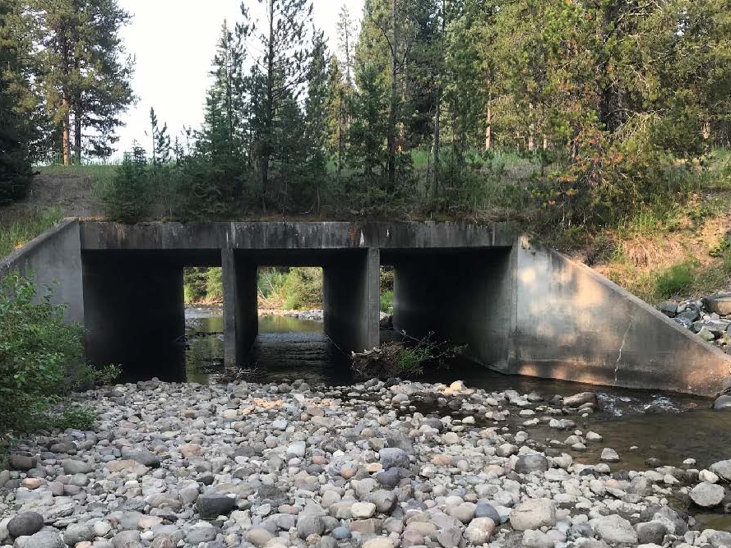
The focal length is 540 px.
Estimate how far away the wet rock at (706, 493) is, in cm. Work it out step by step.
Opposite edges: (688, 495), (725, 495)
Actual size: about 39.6 cm
Apparent size = 725 - 688 = 37 px
Distance = focal length * actual size / apparent size = 540 * 39.6 / 37 = 577.9 cm
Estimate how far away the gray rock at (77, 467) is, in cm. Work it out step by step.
Opposite edges: (61, 466), (92, 466)
Actual size: about 34.9 cm
Apparent size = 92 - 61 = 31 px
Distance = focal length * actual size / apparent size = 540 * 34.9 / 31 = 607.9 cm
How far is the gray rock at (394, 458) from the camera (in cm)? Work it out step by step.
Opposite edges: (379, 458), (409, 458)
Actual size: about 37.3 cm
Apparent size = 409 - 379 = 30 px
Distance = focal length * actual size / apparent size = 540 * 37.3 / 30 = 671.4 cm
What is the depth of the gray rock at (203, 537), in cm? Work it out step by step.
Opposite edges: (185, 536), (218, 534)
Actual size: about 28.8 cm
Apparent size = sqrt((218 - 185)^2 + (536 - 534)^2) = 33 px
Distance = focal length * actual size / apparent size = 540 * 28.8 / 33 = 471.3 cm
